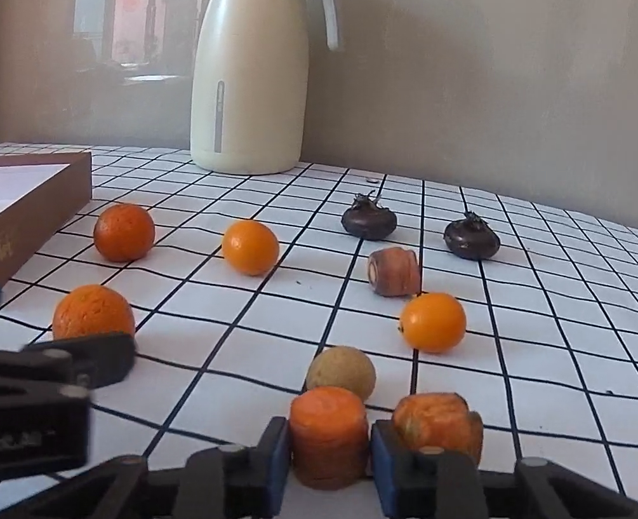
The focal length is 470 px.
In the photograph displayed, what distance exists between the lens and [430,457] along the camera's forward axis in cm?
9.4

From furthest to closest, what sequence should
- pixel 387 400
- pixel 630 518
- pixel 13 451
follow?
pixel 387 400 > pixel 13 451 > pixel 630 518

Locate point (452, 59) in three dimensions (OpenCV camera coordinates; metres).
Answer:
(0.166, -0.257, 0.548)

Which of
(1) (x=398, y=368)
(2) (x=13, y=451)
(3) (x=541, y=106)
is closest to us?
(2) (x=13, y=451)

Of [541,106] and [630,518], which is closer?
[630,518]

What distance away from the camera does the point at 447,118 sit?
22.67 inches

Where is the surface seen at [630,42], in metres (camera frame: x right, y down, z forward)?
(0.401, -0.302, 0.477)

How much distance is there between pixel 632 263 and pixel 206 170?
1.565 ft

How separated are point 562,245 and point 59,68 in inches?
30.28

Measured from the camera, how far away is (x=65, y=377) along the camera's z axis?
4.24 inches

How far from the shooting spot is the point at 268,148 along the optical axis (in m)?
0.52

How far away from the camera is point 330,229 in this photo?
0.39 meters

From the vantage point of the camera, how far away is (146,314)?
0.25m

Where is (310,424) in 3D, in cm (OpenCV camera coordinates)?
(-0.3, 4.8, 13.3)

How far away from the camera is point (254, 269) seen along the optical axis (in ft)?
0.96

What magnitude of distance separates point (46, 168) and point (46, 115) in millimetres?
390

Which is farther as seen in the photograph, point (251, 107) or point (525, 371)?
point (251, 107)

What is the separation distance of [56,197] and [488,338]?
1.084 feet

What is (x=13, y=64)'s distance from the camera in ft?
2.19

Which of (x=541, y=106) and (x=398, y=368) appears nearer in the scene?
(x=398, y=368)

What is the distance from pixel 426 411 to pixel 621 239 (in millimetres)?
478

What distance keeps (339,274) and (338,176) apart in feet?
0.86

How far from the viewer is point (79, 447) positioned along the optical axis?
0.10 metres
